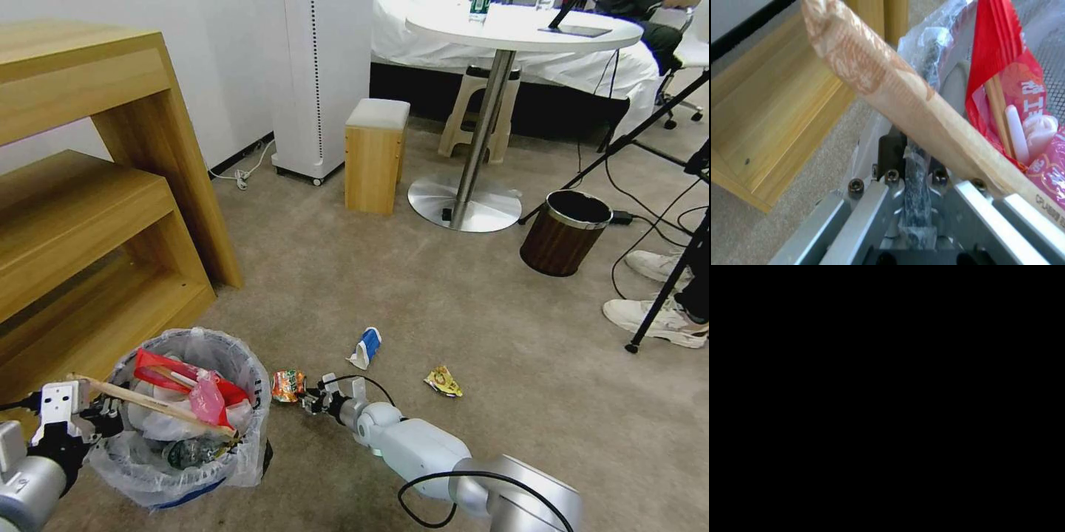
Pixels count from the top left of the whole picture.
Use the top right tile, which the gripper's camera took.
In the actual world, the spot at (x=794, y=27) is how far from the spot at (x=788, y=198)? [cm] 51.8
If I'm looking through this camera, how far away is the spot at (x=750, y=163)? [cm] 46.5
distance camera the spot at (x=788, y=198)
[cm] 52.0
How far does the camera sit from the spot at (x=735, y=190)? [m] 0.392
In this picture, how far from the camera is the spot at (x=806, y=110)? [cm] 53.5
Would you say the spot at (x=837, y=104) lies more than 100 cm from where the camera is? no
